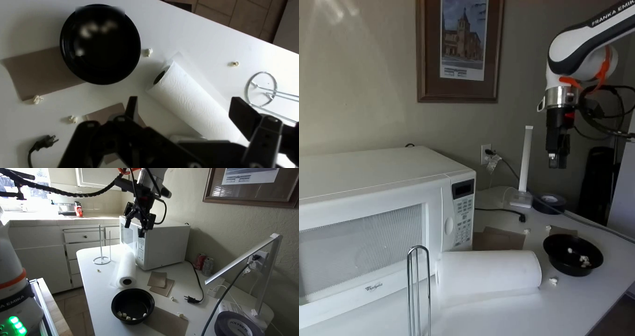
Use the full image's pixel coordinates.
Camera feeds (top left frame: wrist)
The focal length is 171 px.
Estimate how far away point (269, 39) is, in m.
1.415
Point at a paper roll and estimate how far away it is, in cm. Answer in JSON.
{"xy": [198, 105], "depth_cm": 44.3}
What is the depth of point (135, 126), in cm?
10.5
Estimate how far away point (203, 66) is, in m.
0.524
